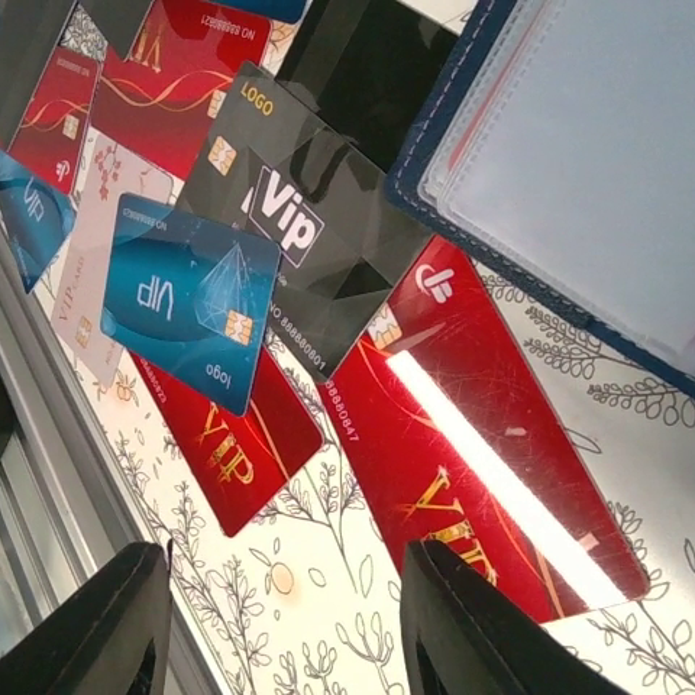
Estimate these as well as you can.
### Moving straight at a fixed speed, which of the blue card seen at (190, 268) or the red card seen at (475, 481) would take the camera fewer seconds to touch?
The red card.

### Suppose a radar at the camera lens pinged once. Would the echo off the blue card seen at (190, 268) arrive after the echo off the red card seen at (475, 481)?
Yes.

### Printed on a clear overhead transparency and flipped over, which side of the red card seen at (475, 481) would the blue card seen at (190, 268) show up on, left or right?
Right.

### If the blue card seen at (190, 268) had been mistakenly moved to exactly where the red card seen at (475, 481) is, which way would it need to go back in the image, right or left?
Left.

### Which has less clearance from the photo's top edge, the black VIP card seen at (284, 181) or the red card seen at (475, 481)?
The black VIP card.

